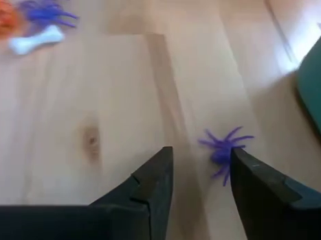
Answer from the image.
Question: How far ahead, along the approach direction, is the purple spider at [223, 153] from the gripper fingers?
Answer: Close to 1.0 cm.

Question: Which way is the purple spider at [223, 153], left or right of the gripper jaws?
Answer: Looks like right.

